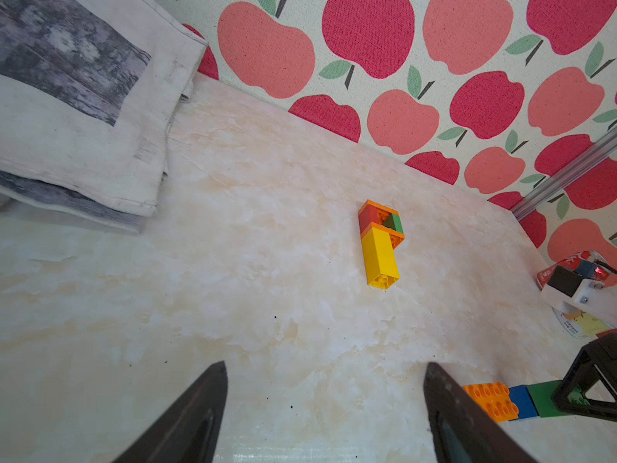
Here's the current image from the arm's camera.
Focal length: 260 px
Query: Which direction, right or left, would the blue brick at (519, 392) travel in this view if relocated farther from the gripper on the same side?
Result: Right.
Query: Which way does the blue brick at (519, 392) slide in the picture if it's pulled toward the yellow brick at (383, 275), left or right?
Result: Left.
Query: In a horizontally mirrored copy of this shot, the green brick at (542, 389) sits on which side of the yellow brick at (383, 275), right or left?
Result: Left.
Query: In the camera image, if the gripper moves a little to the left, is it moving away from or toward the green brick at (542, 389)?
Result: Away from.
